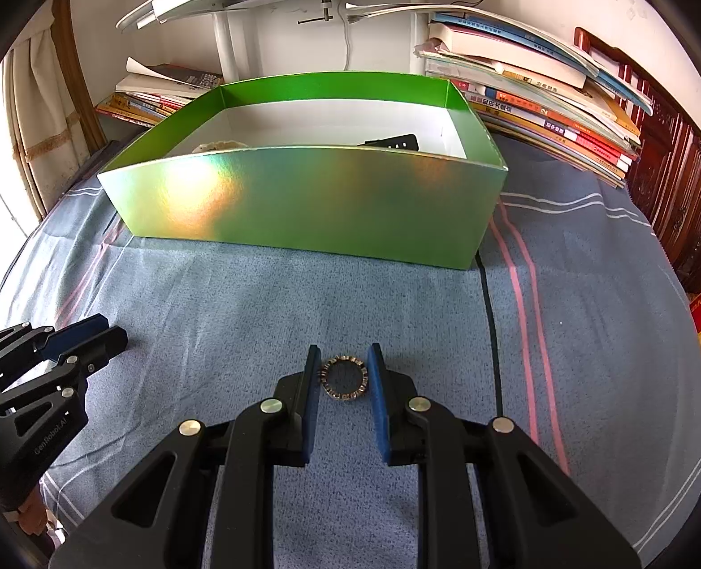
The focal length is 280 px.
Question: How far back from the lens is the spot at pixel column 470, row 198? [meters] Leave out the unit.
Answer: 0.12

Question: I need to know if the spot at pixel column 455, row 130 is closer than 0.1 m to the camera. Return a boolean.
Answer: False

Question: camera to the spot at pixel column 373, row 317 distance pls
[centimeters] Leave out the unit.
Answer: 14

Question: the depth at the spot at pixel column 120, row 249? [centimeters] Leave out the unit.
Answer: 19

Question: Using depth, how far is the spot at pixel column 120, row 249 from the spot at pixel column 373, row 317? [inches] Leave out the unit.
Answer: 9

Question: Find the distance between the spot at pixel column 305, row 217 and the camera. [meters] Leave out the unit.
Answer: 0.15

